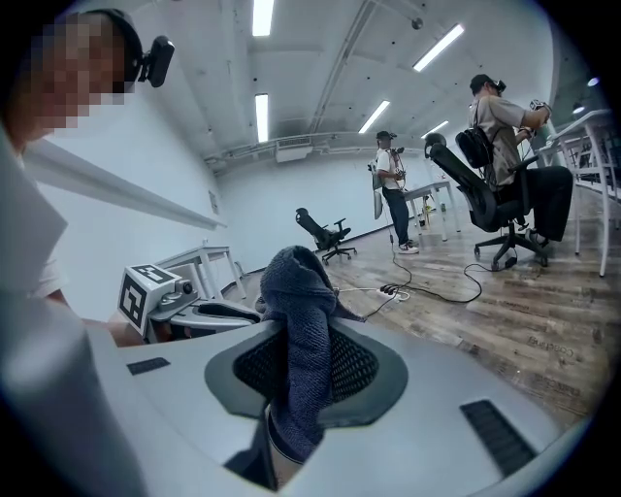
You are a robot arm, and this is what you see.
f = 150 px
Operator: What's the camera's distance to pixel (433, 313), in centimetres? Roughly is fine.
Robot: Roughly 60 cm
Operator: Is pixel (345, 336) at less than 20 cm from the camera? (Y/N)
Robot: Y
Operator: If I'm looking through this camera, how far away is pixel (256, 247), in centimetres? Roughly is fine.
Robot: Roughly 358 cm
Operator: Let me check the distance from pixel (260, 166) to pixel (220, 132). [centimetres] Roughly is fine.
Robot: Roughly 135 cm
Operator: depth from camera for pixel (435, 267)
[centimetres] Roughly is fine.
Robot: Roughly 104 cm
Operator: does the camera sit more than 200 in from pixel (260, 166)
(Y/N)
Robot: N
